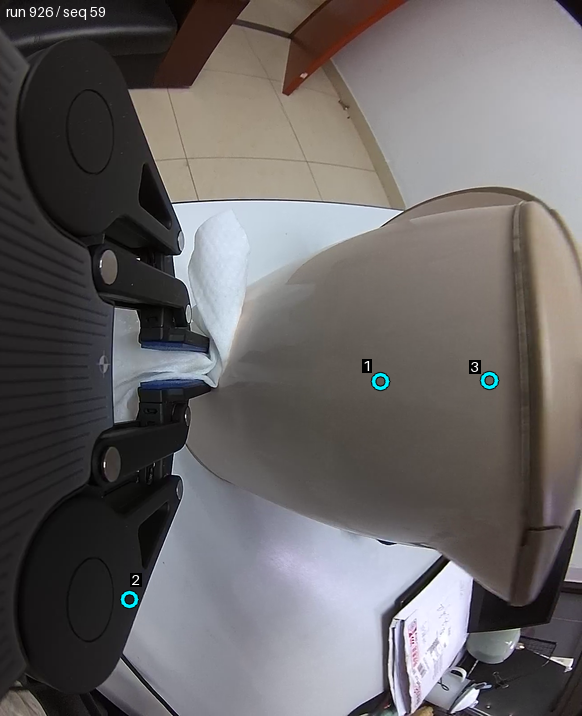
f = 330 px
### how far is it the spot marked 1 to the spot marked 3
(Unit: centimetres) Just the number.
3.4

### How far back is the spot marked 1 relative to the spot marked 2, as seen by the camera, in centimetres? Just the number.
3.8

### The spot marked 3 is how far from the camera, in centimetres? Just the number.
7.1

